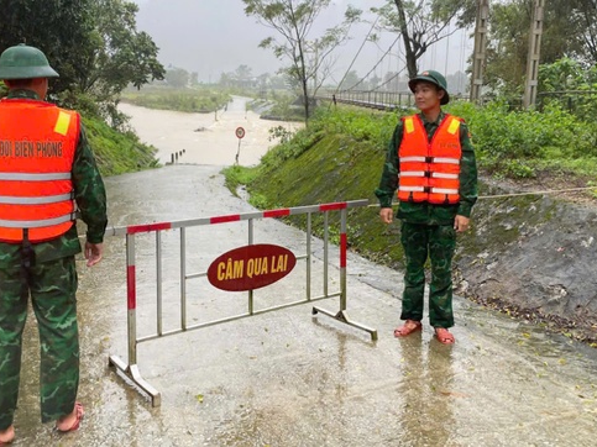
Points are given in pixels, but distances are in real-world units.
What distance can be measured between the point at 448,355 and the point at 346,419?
1230 millimetres

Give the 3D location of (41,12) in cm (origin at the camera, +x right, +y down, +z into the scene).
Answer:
(-539, -442, 1277)

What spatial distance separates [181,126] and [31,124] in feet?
252

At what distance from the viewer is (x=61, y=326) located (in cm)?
298

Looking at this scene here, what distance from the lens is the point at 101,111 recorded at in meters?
33.4

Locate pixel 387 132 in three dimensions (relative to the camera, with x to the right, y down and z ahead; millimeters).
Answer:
(1463, -1496, 10237)

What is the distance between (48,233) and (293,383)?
1746 millimetres

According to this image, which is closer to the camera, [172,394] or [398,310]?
[172,394]

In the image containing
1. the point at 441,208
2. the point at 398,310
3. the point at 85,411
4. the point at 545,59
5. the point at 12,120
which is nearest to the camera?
the point at 12,120

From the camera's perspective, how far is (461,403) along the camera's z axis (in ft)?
11.7

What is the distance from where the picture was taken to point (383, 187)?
15.1 feet

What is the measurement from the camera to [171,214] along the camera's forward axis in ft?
34.5

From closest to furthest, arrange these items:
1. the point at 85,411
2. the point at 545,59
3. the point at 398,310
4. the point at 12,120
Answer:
the point at 12,120, the point at 85,411, the point at 398,310, the point at 545,59

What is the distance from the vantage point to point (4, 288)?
9.42 feet

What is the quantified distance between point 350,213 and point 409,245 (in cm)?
424

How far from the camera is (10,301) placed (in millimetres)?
2897

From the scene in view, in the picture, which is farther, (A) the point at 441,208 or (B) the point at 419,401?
(A) the point at 441,208

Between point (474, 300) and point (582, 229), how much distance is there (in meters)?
1.14

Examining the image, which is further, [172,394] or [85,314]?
[85,314]

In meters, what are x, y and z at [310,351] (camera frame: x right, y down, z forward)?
(0.09, 0.90, 4.35)

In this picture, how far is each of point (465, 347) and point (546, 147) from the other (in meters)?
5.53

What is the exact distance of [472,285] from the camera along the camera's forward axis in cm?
592

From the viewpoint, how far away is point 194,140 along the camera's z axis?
64407 millimetres
